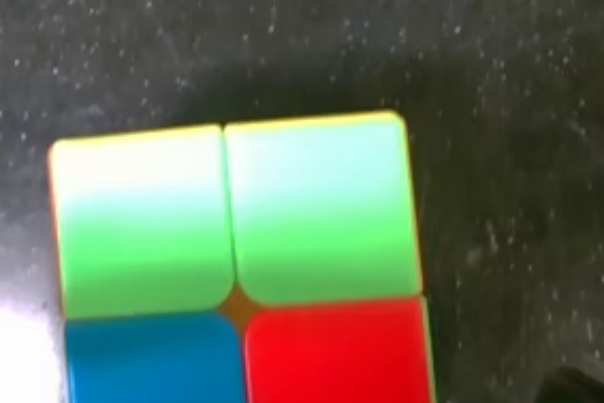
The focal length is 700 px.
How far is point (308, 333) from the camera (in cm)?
9.6
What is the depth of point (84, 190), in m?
0.100
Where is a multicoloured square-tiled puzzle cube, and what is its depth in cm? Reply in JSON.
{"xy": [252, 380], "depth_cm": 9.6}
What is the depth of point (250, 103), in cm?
14.8
